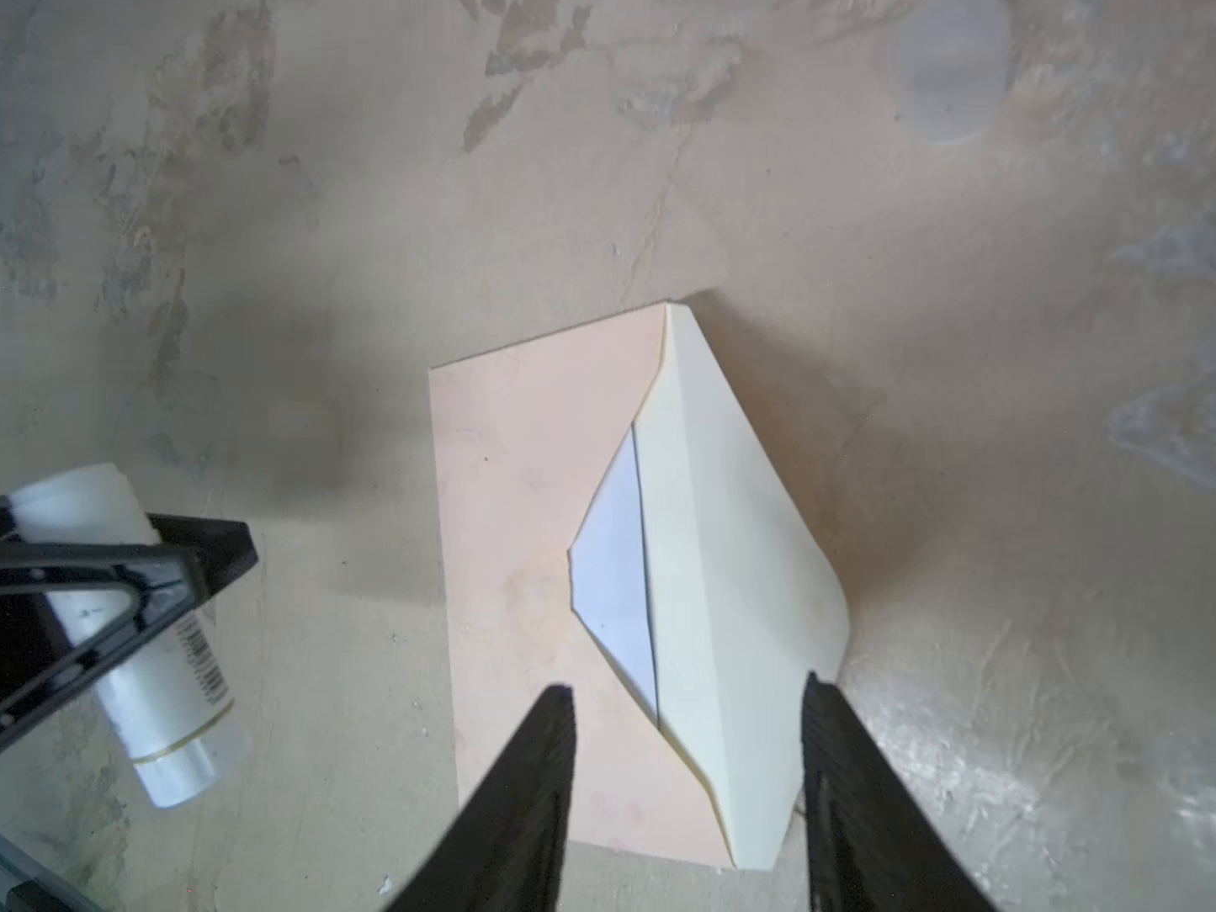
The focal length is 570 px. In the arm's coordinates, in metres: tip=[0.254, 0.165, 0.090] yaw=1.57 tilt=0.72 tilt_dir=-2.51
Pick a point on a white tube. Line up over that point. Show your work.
White tube: at (158, 652)
Spot straight below the gripper: (806, 613)
Gap right in the image: about -0.163 m
Gap up in the image: about -0.009 m
Image right, in the arm's axes = (cos(yaw), sin(yaw)) = (cos(1.57), sin(1.57)) = (0.001, 1.000)
Image up, in the arm's axes = (-sin(yaw), cos(yaw)) = (-1.000, 0.001)
Move = gap right * image right + gap up * image up = -0.163 * (0.001, 1.000) + (-0.009) * (-1.000, 0.001) = (0.009, -0.163) m
Target = tip + move = (0.254, 0.165) + (0.009, -0.163) = (0.263, 0.002) m
Distance to move = sqrt(0.009^2 + (-0.163)^2) = 0.163 m
Already lined up (within 0.02 m)? 0.163 >= 0.02, so no
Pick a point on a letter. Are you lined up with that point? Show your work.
Letter: at (612, 569)
Spot straight below the gripper: (806, 613)
Gap right in the image: about -0.065 m
Gap up in the image: about 0.007 m
Image right, in the arm's axes = (cos(yaw), sin(yaw)) = (cos(1.57), sin(1.57)) = (0.001, 1.000)
Image up, in the arm's axes = (-sin(yaw), cos(yaw)) = (-1.000, 0.001)
Move = gap right * image right + gap up * image up = -0.065 * (0.001, 1.000) + 0.007 * (-1.000, 0.001) = (-0.007, -0.065) m
Target = tip + move = (0.254, 0.165) + (-0.007, -0.065) = (0.247, 0.100) m
Distance to move = sqrt((-0.007)^2 + (-0.065)^2) = 0.065 m
Lined up (within 0.02 m)? 0.065 >= 0.02, so no
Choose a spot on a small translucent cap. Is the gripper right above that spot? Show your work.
Small translucent cap: at (948, 64)
Spot straight below the gripper: (806, 613)
Gap right in the image: about 0.043 m
Gap up in the image: about 0.139 m
Image right, in the arm's axes = (cos(yaw), sin(yaw)) = (cos(1.57), sin(1.57)) = (0.001, 1.000)
Image up, in the arm's axes = (-sin(yaw), cos(yaw)) = (-1.000, 0.001)
Move = gap right * image right + gap up * image up = 0.043 * (0.001, 1.000) + 0.139 * (-1.000, 0.001) = (-0.139, 0.043) m
Target = tip + move = (0.254, 0.165) + (-0.139, 0.043) = (0.115, 0.208) m
Distance to move = sqrt((-0.139)^2 + 0.043^2) = 0.145 m
Lined up (within 0.02 m)? 0.145 >= 0.02, so no
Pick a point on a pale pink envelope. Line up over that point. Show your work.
Pale pink envelope: at (502, 514)
Spot straight below the gripper: (806, 613)
Gap right in the image: about -0.113 m
Gap up in the image: about 0.022 m
Image right, in the arm's axes = (cos(yaw), sin(yaw)) = (cos(1.57), sin(1.57)) = (0.001, 1.000)
Image up, in the arm's axes = (-sin(yaw), cos(yaw)) = (-1.000, 0.001)
Move = gap right * image right + gap up * image up = -0.113 * (0.001, 1.000) + 0.022 * (-1.000, 0.001) = (-0.022, -0.113) m
Target = tip + move = (0.254, 0.165) + (-0.022, -0.113) = (0.232, 0.052) m
Distance to move = sqrt((-0.022)^2 + (-0.113)^2) = 0.115 m
Already lined up (within 0.02 m)? 0.115 >= 0.02, so no
